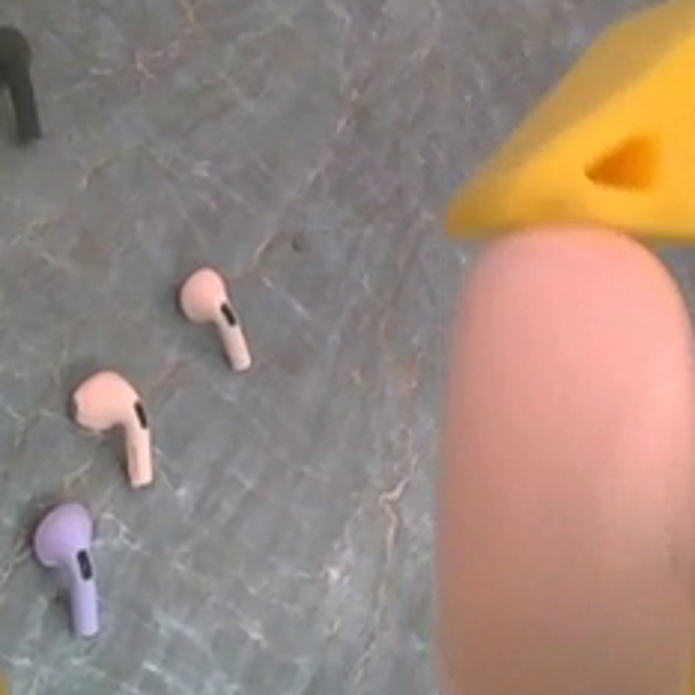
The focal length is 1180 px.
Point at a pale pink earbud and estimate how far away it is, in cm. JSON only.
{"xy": [105, 404], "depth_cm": 31.2}
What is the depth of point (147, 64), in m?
0.368
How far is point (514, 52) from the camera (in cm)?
52.6
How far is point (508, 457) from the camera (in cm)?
8.6
